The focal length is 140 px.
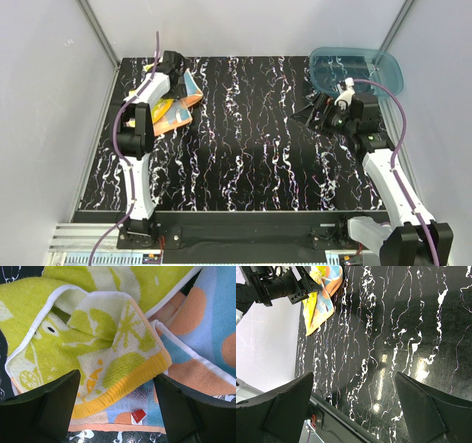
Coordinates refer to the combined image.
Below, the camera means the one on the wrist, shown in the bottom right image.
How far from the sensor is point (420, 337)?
12.20 inches

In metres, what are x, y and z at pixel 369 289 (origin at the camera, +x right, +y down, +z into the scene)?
(0.042, -0.195, 0.421)

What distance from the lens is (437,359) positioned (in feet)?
0.928

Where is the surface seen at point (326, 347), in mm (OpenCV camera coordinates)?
(-115, -34, 585)

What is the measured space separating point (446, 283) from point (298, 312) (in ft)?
2.486

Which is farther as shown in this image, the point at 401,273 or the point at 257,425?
the point at 401,273

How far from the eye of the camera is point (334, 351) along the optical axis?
54.4 cm

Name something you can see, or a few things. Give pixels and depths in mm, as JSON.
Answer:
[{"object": "glossy table", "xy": [402, 321], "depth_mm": 342}]

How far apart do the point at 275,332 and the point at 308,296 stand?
0.343 m

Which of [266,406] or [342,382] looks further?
[342,382]

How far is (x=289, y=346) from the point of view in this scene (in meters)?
0.826

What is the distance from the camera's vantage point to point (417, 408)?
9.7cm

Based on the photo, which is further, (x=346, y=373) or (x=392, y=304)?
(x=346, y=373)

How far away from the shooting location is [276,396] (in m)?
0.083

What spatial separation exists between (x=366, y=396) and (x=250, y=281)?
0.439 m

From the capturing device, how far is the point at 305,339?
73.4 cm

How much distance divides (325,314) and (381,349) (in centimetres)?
30.7

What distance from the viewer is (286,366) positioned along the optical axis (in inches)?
33.00
